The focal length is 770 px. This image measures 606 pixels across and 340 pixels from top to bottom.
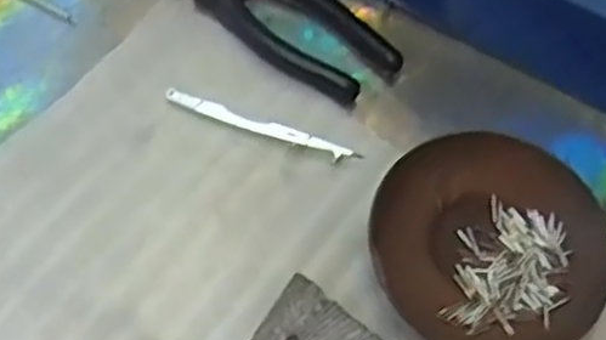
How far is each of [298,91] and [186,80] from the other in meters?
0.061

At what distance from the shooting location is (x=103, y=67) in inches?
16.55

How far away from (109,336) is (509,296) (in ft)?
0.635

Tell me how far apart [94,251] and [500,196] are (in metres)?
0.208

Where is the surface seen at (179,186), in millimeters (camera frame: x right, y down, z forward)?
(-63, 8, 392)

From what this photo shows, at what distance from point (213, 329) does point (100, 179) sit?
3.77 inches

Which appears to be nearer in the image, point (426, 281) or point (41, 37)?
point (426, 281)

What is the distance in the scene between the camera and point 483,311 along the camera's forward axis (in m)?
0.379

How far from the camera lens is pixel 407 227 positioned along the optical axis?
1.279 feet

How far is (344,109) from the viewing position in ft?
1.399

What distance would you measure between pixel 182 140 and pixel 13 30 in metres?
0.119

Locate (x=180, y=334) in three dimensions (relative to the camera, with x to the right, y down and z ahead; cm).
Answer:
(-5.8, 7.8, 36.0)

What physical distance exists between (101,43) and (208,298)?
160mm

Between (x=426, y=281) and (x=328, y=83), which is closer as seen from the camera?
(x=426, y=281)

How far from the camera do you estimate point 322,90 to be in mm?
429

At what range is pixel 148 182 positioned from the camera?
0.390m

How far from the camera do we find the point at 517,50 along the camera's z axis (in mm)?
444

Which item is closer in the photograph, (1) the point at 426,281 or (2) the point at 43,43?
(1) the point at 426,281

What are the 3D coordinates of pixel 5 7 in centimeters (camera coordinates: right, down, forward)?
(-16.9, -9.2, 43.0)

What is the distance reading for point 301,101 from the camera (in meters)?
0.426

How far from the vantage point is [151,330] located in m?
0.358
